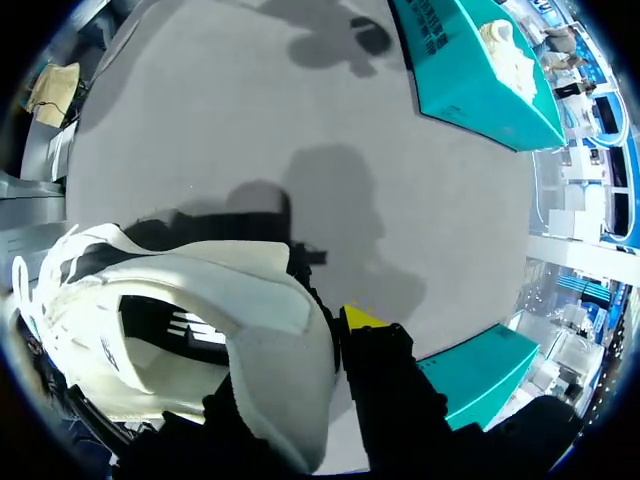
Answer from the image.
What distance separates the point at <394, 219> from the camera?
25.9 centimeters

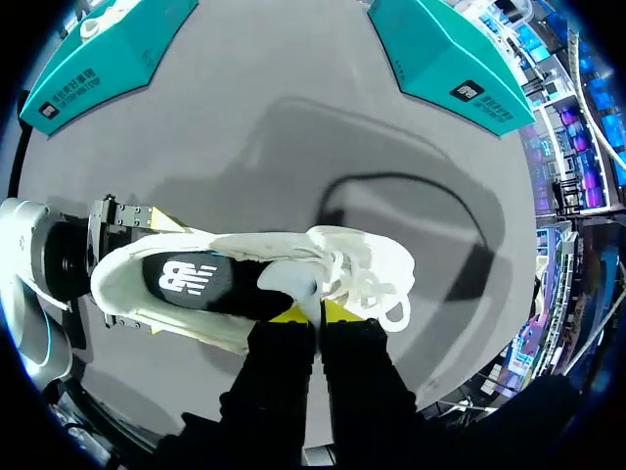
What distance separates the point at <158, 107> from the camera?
18.8 centimeters

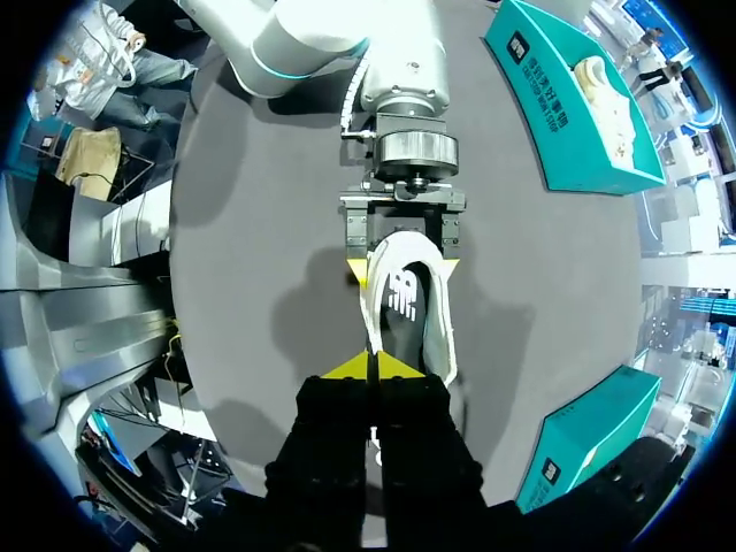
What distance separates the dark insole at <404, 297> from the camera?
26.1 centimeters

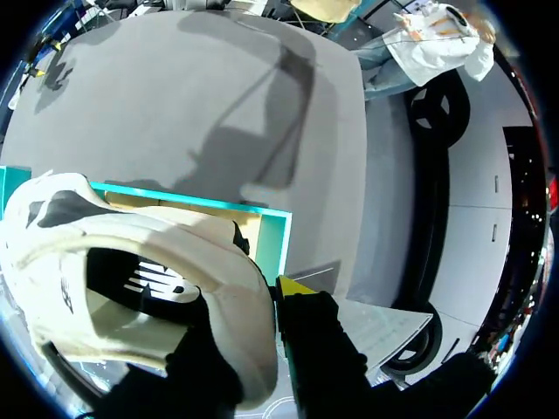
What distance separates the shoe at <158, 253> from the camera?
6.7 centimeters

